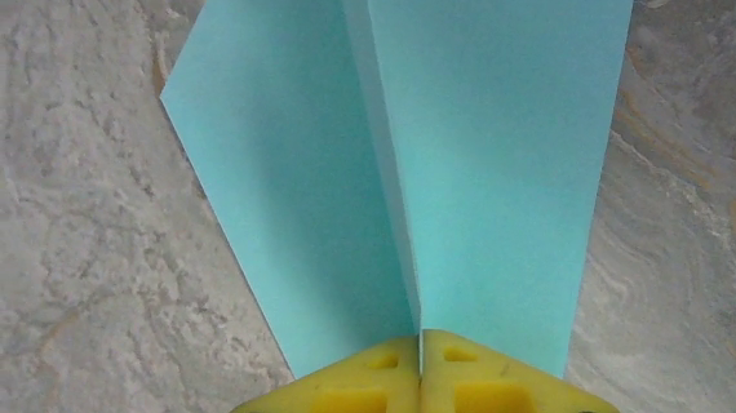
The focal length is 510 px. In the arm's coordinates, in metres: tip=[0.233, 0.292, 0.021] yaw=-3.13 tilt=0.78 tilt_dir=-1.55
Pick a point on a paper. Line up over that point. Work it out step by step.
Paper: pixel (504, 52)
Where the gripper would land: (420, 358)
Gap right in the picture ≈ 0.020 m
Gap up in the picture ≈ 0.066 m
Picture right, in the arm's axes = (cos(yaw), sin(yaw)) = (cos(-3.13), sin(-3.13)) = (-1.000, -0.012)
Picture up, in the arm's axes = (-sin(yaw), cos(yaw)) = (0.012, -1.000)
Move = gap right · picture right + gap up · picture up = 0.020 · (-1.000, -0.012) + 0.066 · (0.012, -1.000) = (-0.019, -0.066) m
Goal = tip + move = (0.233, 0.292) + (-0.019, -0.066) = (0.214, 0.226) m
Distance to move = √((-0.019)² + (-0.066)²) = 0.069 m
Lined up before the move (within 0.02 m)? 0.069 ≥ 0.02, so no
